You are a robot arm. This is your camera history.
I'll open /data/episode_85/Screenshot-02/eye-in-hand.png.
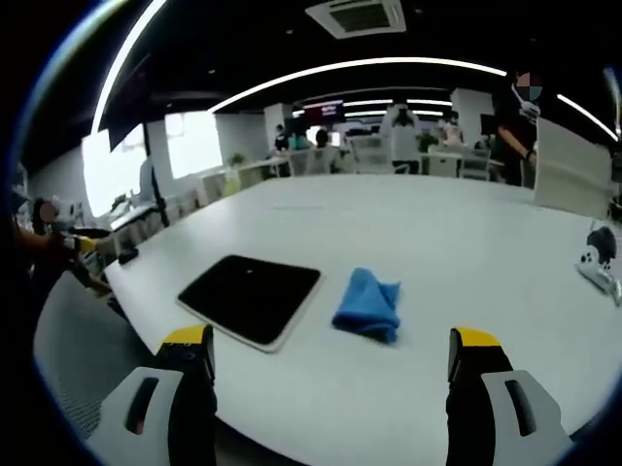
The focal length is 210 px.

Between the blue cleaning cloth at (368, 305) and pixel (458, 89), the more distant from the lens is pixel (458, 89).
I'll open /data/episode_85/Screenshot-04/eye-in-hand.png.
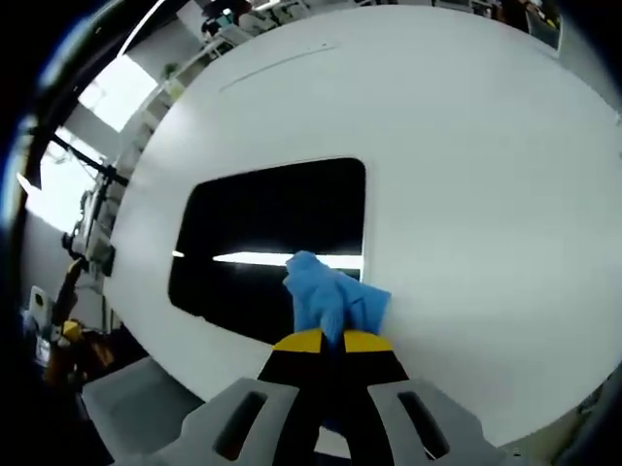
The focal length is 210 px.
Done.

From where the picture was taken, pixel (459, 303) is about 0.111 metres away.
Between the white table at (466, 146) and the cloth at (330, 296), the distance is 0.172 metres.
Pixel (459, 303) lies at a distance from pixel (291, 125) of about 0.239 metres.
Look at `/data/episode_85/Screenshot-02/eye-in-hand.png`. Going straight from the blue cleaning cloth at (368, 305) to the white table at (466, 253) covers 0.249 metres.
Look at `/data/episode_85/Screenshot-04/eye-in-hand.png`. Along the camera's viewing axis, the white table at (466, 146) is 0.138 metres out.
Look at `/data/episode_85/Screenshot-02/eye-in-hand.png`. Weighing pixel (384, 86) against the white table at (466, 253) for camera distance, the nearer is the white table at (466, 253).
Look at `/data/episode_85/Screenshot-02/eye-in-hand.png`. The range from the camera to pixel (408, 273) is 0.305 metres.
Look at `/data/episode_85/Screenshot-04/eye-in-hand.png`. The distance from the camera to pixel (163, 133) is 0.444 metres.
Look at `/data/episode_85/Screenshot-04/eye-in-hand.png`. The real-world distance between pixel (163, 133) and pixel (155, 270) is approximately 0.511 metres.
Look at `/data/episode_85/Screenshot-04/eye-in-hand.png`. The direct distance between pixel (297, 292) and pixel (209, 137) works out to 0.314 metres.
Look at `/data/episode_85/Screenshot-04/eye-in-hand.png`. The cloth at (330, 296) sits 0.109 metres from the camera.
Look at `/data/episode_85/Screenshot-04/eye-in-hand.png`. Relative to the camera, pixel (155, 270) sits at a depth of 0.229 metres.
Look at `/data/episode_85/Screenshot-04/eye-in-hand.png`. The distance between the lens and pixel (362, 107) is 0.188 metres.
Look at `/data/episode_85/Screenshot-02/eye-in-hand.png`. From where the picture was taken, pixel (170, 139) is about 3.367 metres away.
